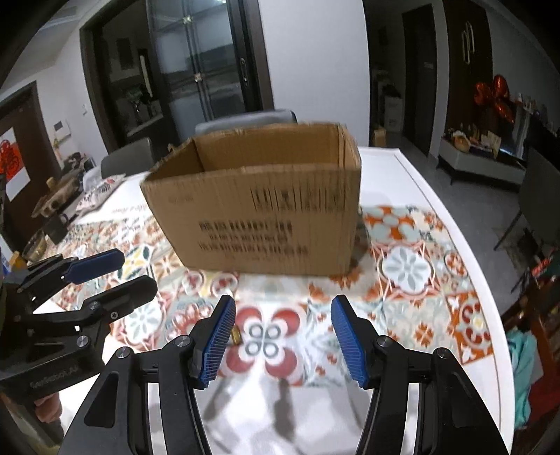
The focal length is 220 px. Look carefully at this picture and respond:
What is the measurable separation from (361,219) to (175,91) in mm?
1614

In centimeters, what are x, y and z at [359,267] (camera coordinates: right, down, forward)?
(10.1, 3.5, 27.3)

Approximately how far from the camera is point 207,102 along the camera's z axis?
4.031 feet

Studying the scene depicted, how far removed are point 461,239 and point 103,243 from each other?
74.9 centimetres

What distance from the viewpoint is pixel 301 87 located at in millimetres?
1042

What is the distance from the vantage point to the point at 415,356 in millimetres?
69

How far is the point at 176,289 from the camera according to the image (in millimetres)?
280

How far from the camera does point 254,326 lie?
232mm

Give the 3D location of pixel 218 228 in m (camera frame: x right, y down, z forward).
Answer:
(-0.070, -0.013, 0.226)

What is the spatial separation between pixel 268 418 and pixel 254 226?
0.639 feet

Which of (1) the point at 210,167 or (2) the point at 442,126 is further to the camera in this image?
(2) the point at 442,126

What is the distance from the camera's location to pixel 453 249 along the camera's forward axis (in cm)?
26.6

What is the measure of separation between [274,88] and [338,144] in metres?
1.117

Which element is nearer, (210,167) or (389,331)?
(389,331)

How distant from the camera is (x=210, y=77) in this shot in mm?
1089

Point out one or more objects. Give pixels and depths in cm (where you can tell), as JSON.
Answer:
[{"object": "table", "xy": [438, 210], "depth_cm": 33.1}, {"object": "dark chair", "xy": [539, 200]}]

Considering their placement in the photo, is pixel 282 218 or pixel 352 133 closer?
pixel 282 218

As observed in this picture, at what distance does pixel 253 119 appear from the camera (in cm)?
61.3
